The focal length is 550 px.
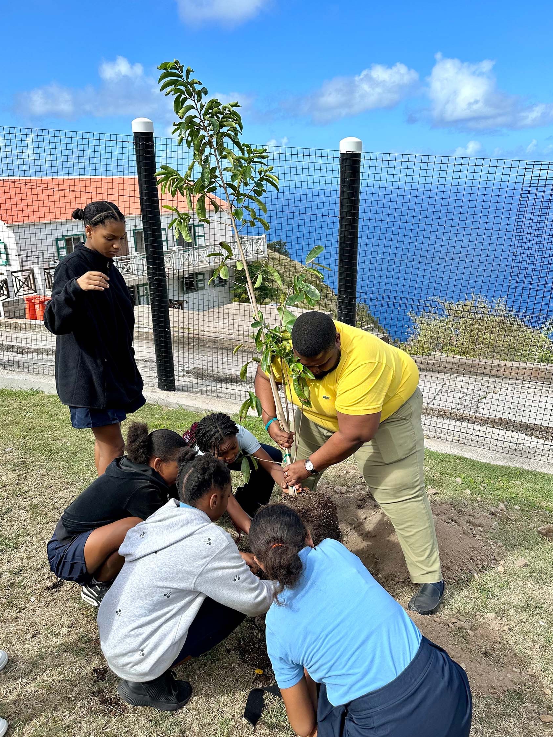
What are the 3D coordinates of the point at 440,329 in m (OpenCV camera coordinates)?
(2.02, -0.49, 6.76)

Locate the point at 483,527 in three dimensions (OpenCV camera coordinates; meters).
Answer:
(1.36, 1.04, 3.61)

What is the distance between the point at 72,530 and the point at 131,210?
342 inches

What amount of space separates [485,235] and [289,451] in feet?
9.61

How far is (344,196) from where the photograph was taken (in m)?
4.69

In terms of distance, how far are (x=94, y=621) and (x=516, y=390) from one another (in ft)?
16.6

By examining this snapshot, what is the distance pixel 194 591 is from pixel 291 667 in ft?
1.67

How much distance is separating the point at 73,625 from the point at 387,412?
192 cm

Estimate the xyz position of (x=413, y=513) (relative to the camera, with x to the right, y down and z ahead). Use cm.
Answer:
(70, 75, 284)

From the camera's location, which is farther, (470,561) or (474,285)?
(474,285)

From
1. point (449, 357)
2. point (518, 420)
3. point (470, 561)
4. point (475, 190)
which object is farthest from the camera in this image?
point (449, 357)

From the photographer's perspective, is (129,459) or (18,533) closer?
(129,459)

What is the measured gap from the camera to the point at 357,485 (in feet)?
13.5

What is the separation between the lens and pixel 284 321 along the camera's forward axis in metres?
2.77

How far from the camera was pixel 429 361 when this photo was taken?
708 centimetres

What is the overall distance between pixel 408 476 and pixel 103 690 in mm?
1718

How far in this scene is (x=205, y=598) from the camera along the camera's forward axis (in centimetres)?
232

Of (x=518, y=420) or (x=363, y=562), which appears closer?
(x=363, y=562)

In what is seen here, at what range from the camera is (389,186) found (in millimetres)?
4711

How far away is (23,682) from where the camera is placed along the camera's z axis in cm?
250

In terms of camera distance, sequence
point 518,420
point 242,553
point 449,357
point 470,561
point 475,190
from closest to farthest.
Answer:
1. point 242,553
2. point 470,561
3. point 475,190
4. point 518,420
5. point 449,357

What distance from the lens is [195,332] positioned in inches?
349

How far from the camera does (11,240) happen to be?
1741 cm
